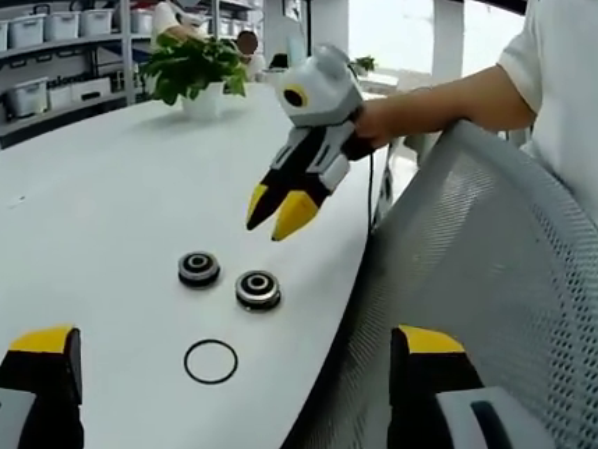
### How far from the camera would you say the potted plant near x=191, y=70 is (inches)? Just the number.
30.1

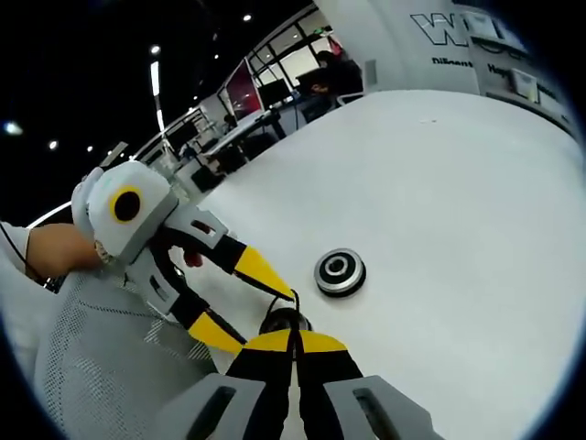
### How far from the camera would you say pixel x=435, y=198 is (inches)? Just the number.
6.9

